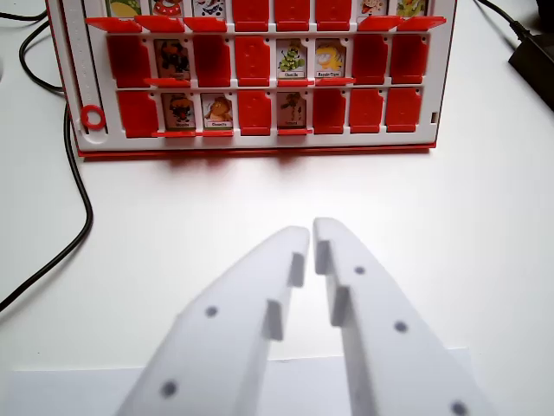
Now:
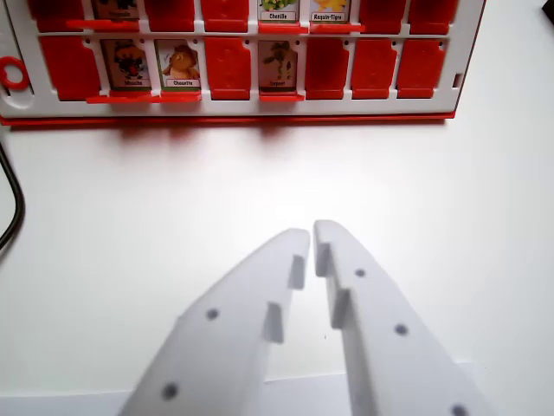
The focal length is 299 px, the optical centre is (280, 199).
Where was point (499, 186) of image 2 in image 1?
[479, 201]
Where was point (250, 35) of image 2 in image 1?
[271, 88]
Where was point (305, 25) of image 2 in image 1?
[312, 80]
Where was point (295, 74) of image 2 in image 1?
[305, 115]
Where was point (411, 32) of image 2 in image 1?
[393, 82]
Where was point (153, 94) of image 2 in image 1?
[197, 131]
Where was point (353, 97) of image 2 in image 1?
[351, 132]
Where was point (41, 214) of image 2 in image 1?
[106, 223]
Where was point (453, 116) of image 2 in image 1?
[434, 146]
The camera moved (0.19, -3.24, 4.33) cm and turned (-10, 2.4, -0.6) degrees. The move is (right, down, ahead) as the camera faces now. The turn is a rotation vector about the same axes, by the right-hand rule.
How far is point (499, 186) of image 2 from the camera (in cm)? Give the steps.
Match in image 1: (479, 201)
Lens distortion: small
With the camera's turn undone = (479, 201) rotated by (10, -2.4, 0.6) degrees = (464, 151)
Shift in x = 464 - 499 = -35 px
Pixels from centre = 464 - 280 = 184 px
Depth = (focal length * move right - pixels from centre * move ahead) / shift = (299 * 0.19 - 184 * 4.33) / (-35) = (56.81 - 796.72) / (-35) = -739.91 / (-35) = 21.1 cm
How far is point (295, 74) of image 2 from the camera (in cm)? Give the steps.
Match in image 1: (305, 115)
Lens distortion: small
With the camera's turn undone = (305, 115) rotated by (10, -2.4, 0.6) degrees = (295, 56)
Shift in y = 56 - 74 = -18 px
Pixels from centre = 56 - 199 = -143 px
Depth = (focal length * move down - pixels from centre * move ahead) / shift = (299 * (-3.24) - (-143) * 4.33) / (-18) = (-968.76 - (-619.19)) / (-18) = -349.57 / (-18) = 19.4 cm
